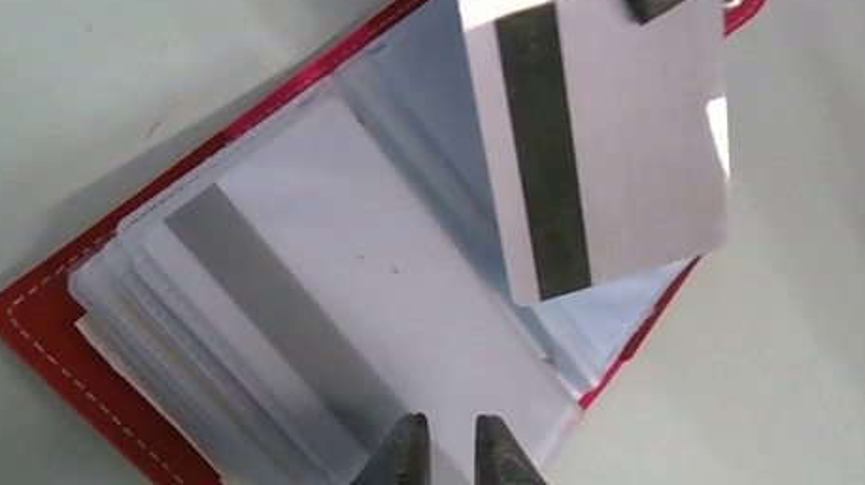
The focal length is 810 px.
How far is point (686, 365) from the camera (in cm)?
22.9
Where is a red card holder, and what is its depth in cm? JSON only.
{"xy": [34, 314], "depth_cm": 13.9}
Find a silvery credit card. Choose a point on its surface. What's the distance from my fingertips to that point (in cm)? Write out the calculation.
Where the fingertips would meet: at (450, 434), depth ≈ 14.9 cm
Silvery credit card: at (603, 106), depth ≈ 16.6 cm
Forward = object depth - fingertip depth = 16.6 - 14.9 = 1.7 cm
Right of the fingertips ≈ 3.1 cm
Down from the fingertips ≈ -6.5 cm
Straight-line distance = sqrt(forward^2 + right^2 + down^2) = sqrt(1.7^2 + 3.1^2 + (-6.5)^2) = 7.4 cm
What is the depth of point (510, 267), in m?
0.18
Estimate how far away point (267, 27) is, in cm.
17.5
